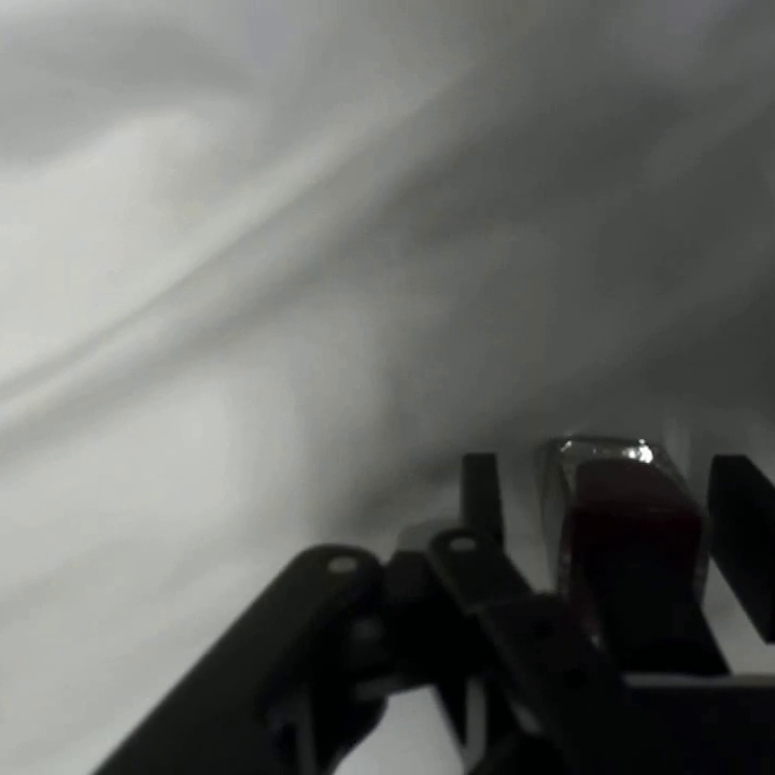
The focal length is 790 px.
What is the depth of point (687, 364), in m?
0.174
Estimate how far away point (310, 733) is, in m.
0.102
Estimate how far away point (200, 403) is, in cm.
18.2
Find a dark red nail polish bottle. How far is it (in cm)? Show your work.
Pixel: (637, 511)
Edges: (556, 568), (704, 546)
Size in pixels = √((704 - 556)² + (568 - 546)²) = 150 px
Real size ≈ 2.6 cm
Depth = focal length · real size / size in pixels = 790 · 2.6 / 150 = 13.7 cm
